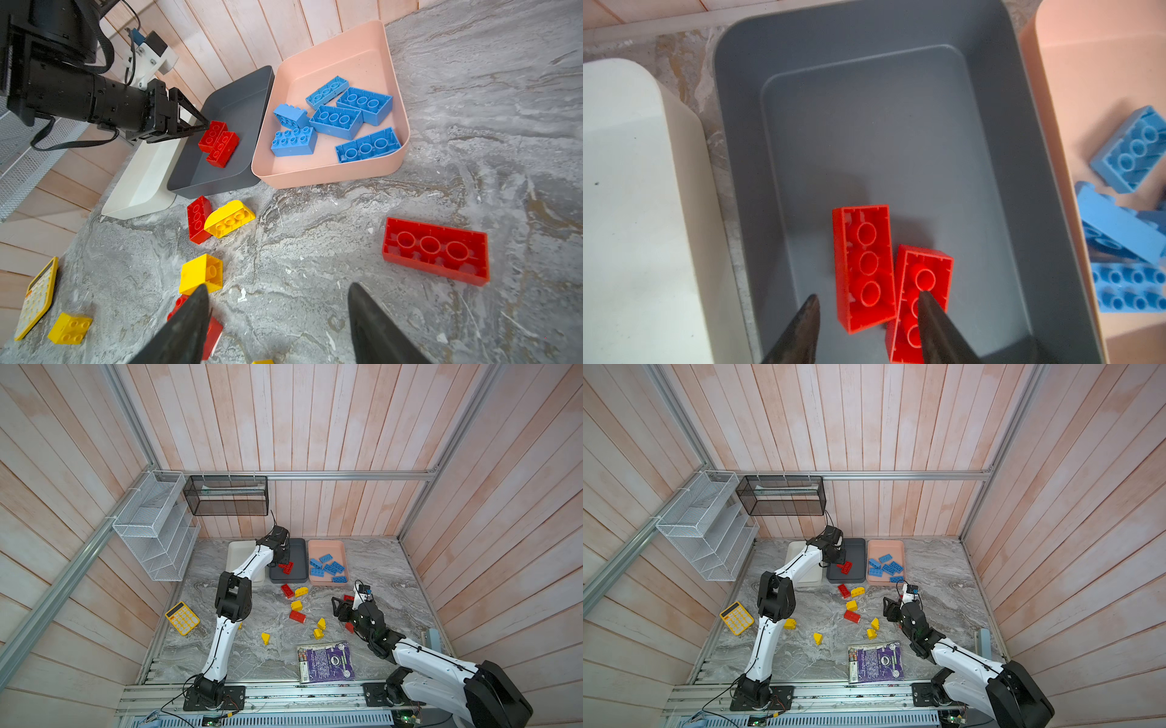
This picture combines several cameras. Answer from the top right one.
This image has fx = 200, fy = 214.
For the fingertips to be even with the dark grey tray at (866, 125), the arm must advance 10 centimetres.
